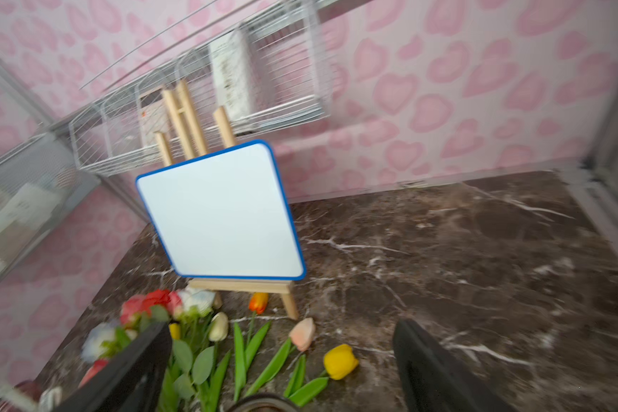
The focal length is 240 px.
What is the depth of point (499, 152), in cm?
45.7
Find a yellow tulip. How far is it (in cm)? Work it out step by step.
Pixel: (340, 362)
Endpoints: (326, 369), (353, 355)
Span in pixels = √((353 − 326)² + (369 − 355)²) = 30 px
Physical span ≈ 4.3 cm
Depth = focal length × physical span ÷ span in pixels = 240 × 4.3 ÷ 30 = 34.4 cm
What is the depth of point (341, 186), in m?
0.613
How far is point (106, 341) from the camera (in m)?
0.519
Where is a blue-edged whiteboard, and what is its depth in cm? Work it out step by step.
Pixel: (214, 199)
Endpoints: (200, 157), (237, 277)
Span in pixels = √((237 − 200)² + (277 − 157)²) = 126 px
Physical span ≈ 19.3 cm
Depth = focal length × physical span ÷ span in pixels = 240 × 19.3 ÷ 126 = 36.8 cm
